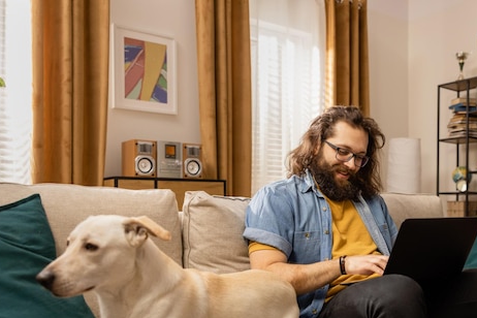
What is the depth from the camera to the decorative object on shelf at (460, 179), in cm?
457.0
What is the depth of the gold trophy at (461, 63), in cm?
459.0
